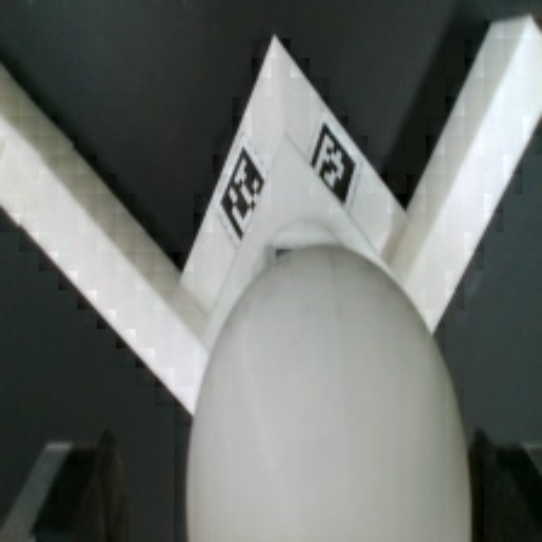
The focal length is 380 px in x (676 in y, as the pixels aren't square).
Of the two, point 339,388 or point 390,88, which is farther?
point 390,88

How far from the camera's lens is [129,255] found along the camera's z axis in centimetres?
18.0

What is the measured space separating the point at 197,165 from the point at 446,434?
0.505 ft

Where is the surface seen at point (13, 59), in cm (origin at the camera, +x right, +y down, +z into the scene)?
(-13.1, -5.9, 19.1)

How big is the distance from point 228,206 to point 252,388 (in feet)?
0.402

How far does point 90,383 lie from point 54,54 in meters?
0.101

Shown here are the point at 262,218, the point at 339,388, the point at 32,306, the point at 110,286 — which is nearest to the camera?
the point at 339,388

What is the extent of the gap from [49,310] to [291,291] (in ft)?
0.612

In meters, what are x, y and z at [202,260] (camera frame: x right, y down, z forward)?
(-0.038, -0.002, 0.198)

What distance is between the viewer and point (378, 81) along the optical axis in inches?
7.71

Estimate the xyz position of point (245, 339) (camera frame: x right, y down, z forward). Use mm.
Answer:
(-6, 8, 75)

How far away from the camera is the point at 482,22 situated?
0.192m

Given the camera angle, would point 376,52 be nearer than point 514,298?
Yes

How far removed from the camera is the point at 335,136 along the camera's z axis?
18.8cm

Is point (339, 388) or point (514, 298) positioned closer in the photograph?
point (339, 388)

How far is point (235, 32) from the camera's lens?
0.191 meters

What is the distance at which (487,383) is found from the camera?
224 mm

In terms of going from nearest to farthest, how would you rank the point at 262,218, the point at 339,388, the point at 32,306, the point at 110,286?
the point at 339,388 → the point at 262,218 → the point at 110,286 → the point at 32,306

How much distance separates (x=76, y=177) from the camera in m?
0.183

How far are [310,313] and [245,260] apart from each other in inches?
2.86

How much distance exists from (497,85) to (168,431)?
19.7 cm

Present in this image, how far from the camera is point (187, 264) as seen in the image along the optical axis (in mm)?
200

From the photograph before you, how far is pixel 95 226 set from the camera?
6.85 inches
